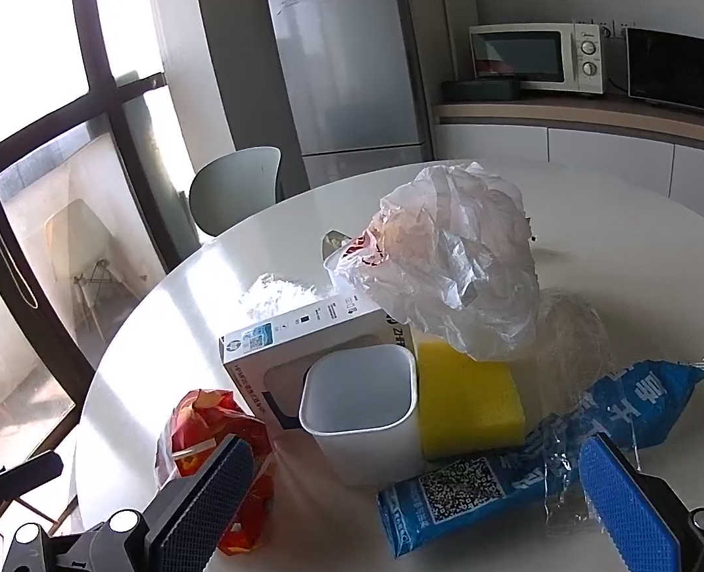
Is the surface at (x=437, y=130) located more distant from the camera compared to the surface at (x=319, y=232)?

yes

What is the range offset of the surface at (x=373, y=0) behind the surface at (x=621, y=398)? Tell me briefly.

It's 863 millimeters deeper.

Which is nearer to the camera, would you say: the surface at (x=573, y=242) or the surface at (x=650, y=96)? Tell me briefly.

The surface at (x=573, y=242) is closer to the camera.

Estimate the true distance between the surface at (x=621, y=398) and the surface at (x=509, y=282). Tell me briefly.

Roughly 96 millimeters.

